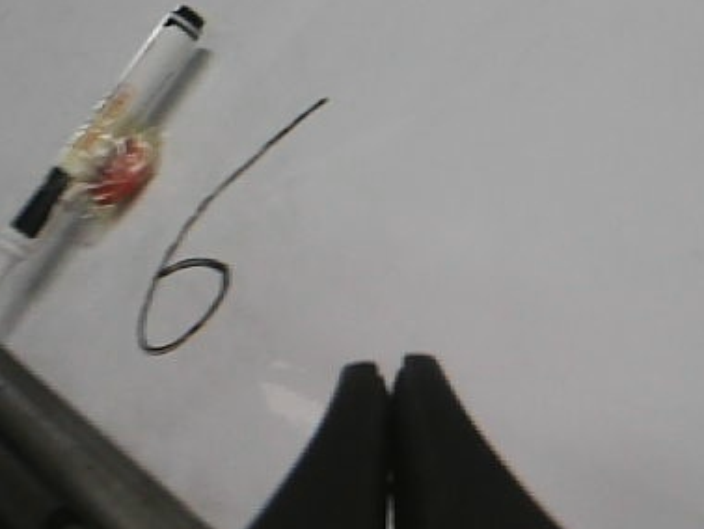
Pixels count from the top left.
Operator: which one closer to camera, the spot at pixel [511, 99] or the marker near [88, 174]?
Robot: Of the marker near [88, 174] and the spot at pixel [511, 99], the one nearer the lens is the spot at pixel [511, 99].
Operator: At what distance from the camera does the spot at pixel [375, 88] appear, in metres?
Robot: Along the camera's viewing axis, the spot at pixel [375, 88] is 0.333 metres out.
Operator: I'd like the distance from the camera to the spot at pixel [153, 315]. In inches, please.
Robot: The spot at pixel [153, 315] has a depth from the camera of 13.7 inches.
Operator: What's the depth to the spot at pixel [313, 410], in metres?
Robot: From the lens, the spot at pixel [313, 410] is about 0.294 metres away.
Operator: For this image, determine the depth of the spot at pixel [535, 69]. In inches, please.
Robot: Looking through the camera, the spot at pixel [535, 69] is about 11.8 inches away.
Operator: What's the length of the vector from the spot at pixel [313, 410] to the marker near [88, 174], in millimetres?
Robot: The distance of the spot at pixel [313, 410] from the marker near [88, 174] is about 145 millimetres.
